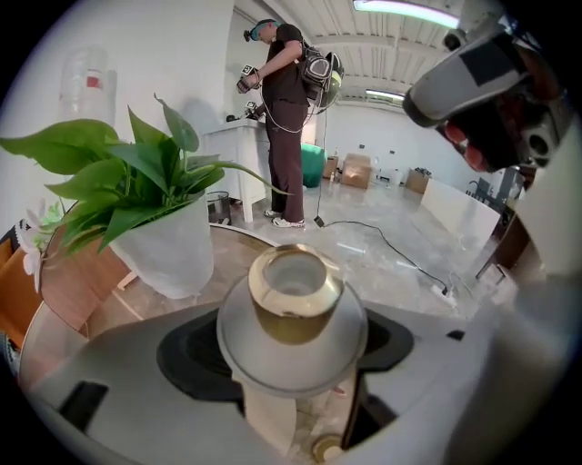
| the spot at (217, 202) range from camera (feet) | 3.5 |
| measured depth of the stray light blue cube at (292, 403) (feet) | No stray light blue cube in view. |
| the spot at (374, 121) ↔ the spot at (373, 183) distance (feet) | 9.0 |
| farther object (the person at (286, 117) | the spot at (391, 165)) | spot at (391, 165) |
